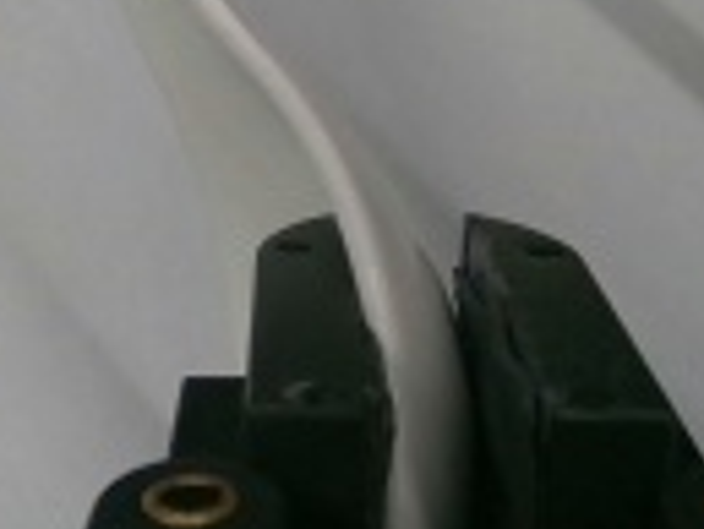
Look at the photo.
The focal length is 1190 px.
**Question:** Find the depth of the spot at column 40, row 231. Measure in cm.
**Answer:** Approx. 17.0 cm.

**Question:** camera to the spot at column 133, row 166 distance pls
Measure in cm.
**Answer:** Approx. 17.5 cm.

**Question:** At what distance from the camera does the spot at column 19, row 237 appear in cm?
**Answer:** Approx. 17.0 cm.

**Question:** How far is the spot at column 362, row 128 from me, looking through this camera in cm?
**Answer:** Approx. 17.8 cm.

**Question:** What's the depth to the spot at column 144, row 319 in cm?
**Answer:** Approx. 16.5 cm.

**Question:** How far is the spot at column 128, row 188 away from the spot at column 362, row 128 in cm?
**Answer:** Approx. 3.6 cm.

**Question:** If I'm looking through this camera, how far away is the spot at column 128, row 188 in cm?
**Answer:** Approx. 17.3 cm.

